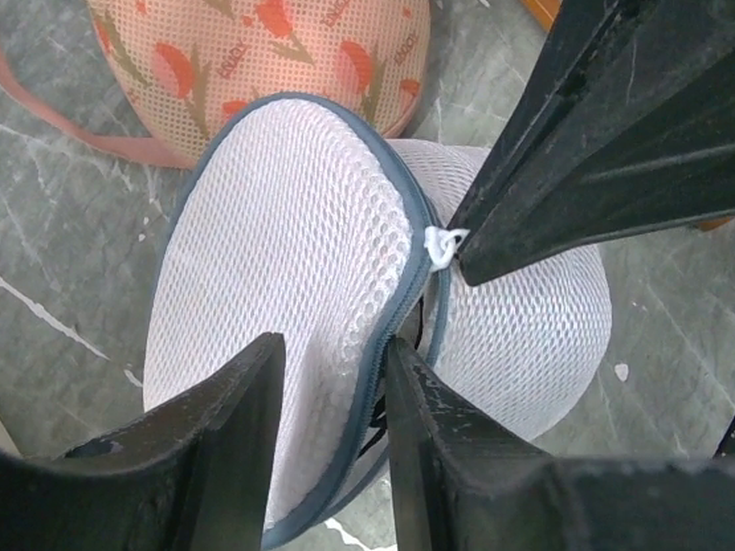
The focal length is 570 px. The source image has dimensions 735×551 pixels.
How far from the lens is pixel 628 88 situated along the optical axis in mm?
104

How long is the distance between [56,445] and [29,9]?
0.924 ft

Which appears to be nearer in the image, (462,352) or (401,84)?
(462,352)

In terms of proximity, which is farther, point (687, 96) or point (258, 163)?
point (258, 163)

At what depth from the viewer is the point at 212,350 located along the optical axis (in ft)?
0.629

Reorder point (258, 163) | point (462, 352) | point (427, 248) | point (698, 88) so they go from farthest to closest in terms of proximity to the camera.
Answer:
point (258, 163)
point (462, 352)
point (427, 248)
point (698, 88)

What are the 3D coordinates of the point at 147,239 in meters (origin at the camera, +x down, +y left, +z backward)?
(-0.022, 0.135, -0.347)

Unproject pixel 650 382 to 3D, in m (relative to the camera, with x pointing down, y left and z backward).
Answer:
(0.066, -0.175, -0.353)

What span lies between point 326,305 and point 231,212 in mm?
65

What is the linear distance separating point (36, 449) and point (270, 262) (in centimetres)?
23.3

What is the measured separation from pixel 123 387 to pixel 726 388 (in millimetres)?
366

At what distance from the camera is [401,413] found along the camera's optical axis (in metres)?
0.091

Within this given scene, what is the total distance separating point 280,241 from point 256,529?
0.319 ft

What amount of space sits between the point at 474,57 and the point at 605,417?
0.816ft

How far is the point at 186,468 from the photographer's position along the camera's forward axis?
65 millimetres

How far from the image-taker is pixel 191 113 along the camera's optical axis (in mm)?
319

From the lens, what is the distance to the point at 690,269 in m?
0.371

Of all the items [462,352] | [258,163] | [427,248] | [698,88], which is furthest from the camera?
[258,163]

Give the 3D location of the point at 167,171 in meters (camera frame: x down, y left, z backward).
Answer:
(-0.065, 0.126, -0.356)

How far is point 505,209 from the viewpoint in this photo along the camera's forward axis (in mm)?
127

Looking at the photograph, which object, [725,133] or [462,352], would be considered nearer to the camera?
[725,133]

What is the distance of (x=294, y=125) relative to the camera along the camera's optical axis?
18.5cm

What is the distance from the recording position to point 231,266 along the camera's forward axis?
193 millimetres
